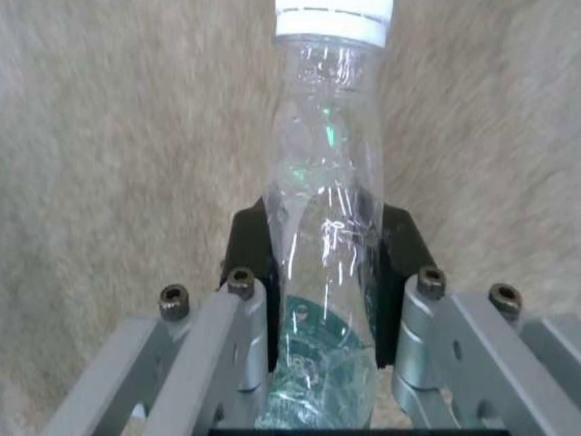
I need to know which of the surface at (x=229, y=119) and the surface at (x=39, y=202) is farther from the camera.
The surface at (x=39, y=202).
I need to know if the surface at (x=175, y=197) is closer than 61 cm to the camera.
Yes.
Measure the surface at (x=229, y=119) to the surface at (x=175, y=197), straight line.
~6.6 cm.
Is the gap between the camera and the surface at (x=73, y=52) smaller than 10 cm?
No.
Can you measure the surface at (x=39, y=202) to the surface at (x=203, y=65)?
~19.6 cm.
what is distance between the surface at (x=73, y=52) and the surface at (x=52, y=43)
~2.2 cm.
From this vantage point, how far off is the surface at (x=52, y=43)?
~27.1 cm.
